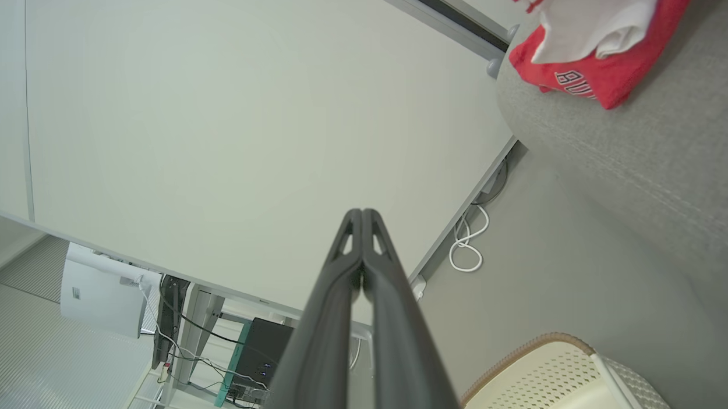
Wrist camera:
Looking at pixel 282,178 and the clothing at 594,66, the camera sits closer to the clothing at 594,66.
Looking at pixel 446,152 and the seat at 647,146, the camera sits closer to the seat at 647,146.
Looking at pixel 85,286 and pixel 251,56, the camera sits closer to pixel 251,56.
Looking at pixel 130,319 and pixel 428,142, the camera sits closer to pixel 428,142.
The estimated depth of pixel 120,108 from the camera is 66.8cm.
The vector from the seat at 647,146 to the clothing at 594,66 has a length of 6.4cm.
The distance of pixel 282,178 from pixel 251,56 is about 30.0cm.
